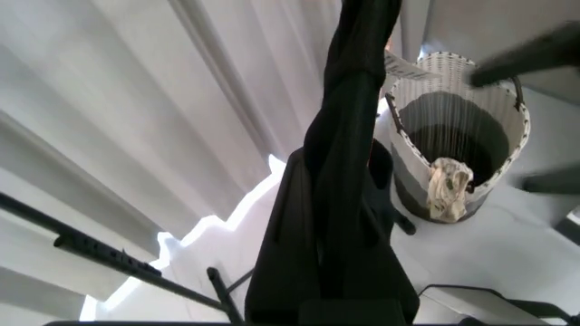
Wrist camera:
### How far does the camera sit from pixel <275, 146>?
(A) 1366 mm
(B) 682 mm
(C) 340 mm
(A) 1366 mm

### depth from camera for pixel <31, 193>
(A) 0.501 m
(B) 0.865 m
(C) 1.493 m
(B) 0.865 m

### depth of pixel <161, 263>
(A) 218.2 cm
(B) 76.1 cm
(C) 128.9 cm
(C) 128.9 cm

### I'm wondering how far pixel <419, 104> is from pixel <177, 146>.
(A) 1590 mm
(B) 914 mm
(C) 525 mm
(B) 914 mm

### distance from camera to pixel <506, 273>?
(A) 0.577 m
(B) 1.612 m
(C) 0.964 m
(C) 0.964 m

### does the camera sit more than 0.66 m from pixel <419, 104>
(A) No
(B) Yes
(B) Yes

